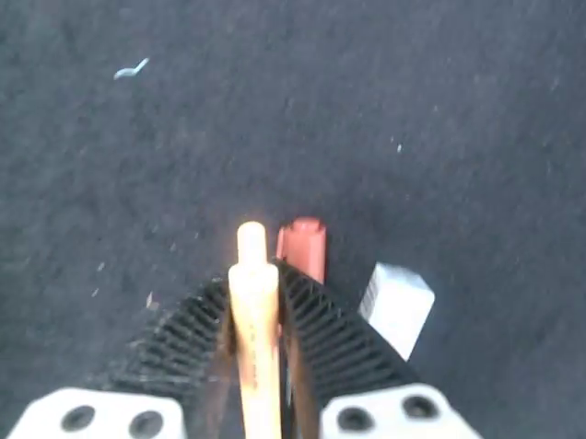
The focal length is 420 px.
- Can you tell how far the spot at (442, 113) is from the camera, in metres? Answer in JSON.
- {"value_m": 0.128}
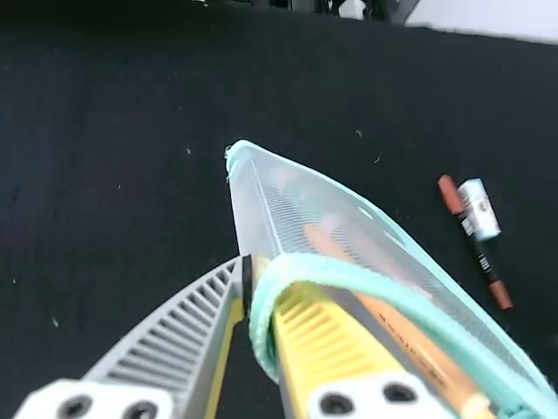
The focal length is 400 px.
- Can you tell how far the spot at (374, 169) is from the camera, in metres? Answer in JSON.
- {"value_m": 0.431}
